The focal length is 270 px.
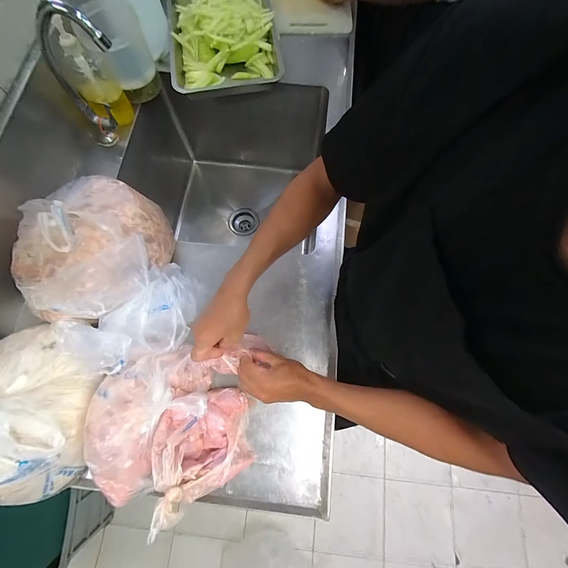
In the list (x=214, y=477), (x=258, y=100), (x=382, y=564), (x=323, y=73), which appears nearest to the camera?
(x=214, y=477)

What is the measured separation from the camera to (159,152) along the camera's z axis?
40.40 inches

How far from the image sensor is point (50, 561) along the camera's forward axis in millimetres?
870

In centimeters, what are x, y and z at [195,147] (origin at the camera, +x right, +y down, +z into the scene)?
(-35.1, -54.1, 105.6)

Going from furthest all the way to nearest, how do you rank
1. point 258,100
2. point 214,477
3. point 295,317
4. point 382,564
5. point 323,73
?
point 382,564
point 323,73
point 258,100
point 295,317
point 214,477

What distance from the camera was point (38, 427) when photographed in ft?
1.338

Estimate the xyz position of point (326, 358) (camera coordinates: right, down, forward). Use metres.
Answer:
(0.089, 0.153, 0.550)

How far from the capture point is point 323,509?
0.470 metres

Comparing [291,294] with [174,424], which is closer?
[174,424]

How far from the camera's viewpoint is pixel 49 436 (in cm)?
40.7

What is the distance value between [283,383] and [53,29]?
794 mm

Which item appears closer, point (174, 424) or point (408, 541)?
point (174, 424)

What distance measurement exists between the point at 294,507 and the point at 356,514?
96.0cm

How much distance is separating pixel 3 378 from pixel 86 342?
159 millimetres

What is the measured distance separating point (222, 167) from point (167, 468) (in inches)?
38.86

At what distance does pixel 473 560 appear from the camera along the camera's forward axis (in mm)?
1150

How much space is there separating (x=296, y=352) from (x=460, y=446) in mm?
300

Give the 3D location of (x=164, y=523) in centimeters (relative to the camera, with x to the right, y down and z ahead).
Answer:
(-17.2, 34.3, 38.1)

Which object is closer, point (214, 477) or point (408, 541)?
point (214, 477)

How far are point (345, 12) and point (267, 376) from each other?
3.379ft

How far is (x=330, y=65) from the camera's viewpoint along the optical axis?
0.877 meters

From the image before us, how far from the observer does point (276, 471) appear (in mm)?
488

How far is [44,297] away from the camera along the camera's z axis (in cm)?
43.3
